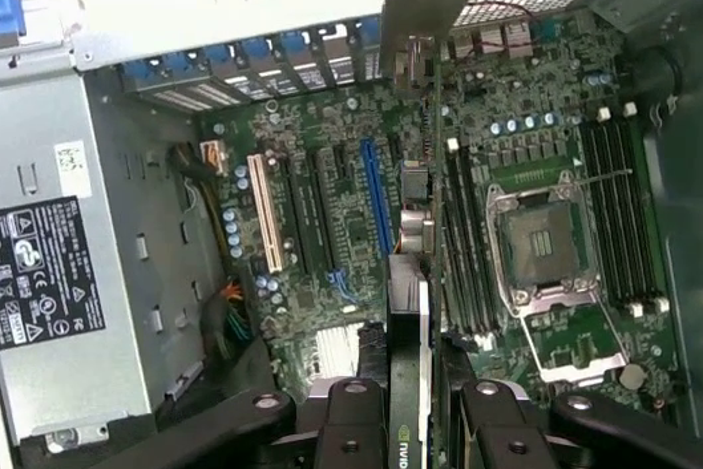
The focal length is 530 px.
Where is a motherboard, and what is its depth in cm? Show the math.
Location: (542, 173)
Edge pixels: (241, 274), (651, 206)
Apparent size = √((651 - 241)² + (274 - 206)²) = 416 px
Actual size ≈ 31.3 cm
Distance from the camera = focal length · actual size / apparent size = 530 · 31.3 / 416 = 39.9 cm
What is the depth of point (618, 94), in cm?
39.5
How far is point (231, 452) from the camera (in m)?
0.09
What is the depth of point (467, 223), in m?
0.39
